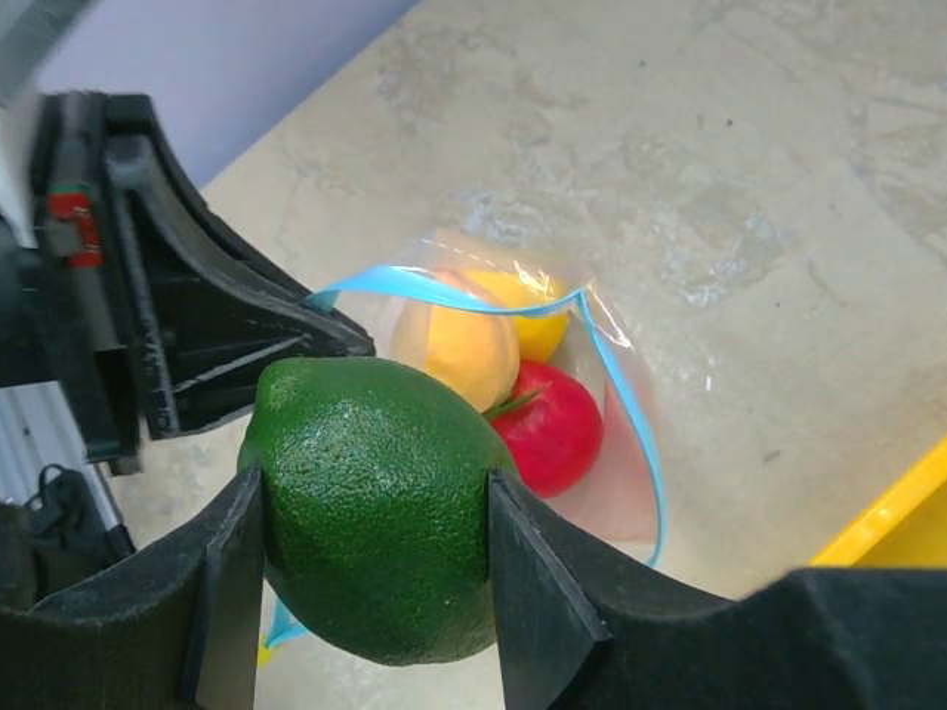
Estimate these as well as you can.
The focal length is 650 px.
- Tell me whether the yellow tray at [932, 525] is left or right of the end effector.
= right
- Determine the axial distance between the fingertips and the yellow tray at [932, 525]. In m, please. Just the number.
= 0.078
